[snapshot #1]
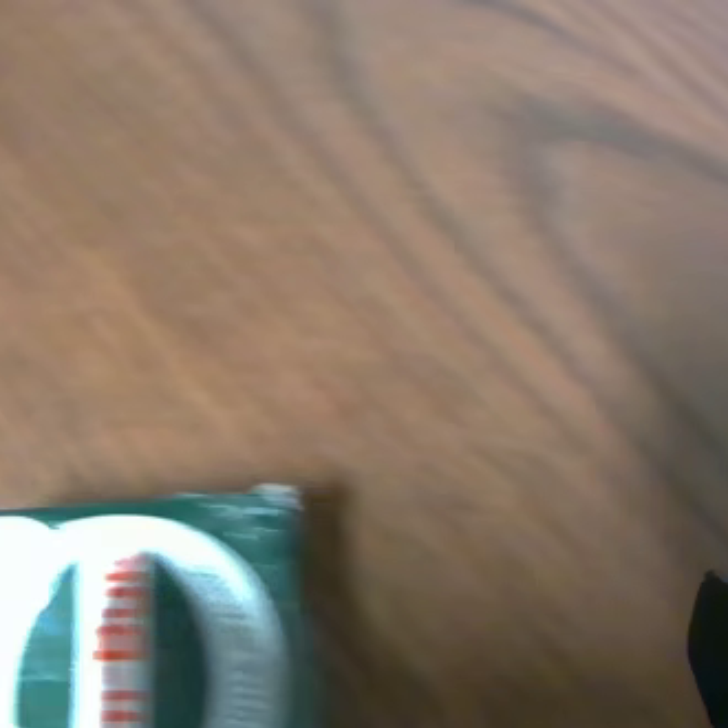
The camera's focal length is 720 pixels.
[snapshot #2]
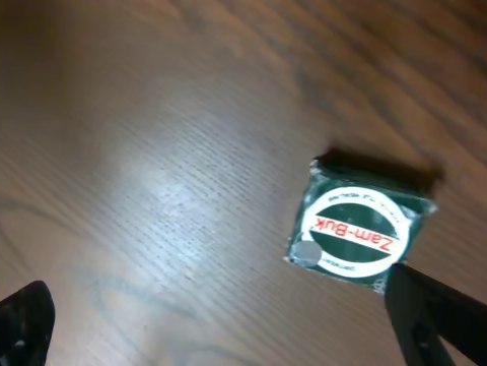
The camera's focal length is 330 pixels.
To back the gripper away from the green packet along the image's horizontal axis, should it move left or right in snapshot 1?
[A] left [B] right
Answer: B
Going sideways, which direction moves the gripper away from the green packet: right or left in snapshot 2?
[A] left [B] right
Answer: A
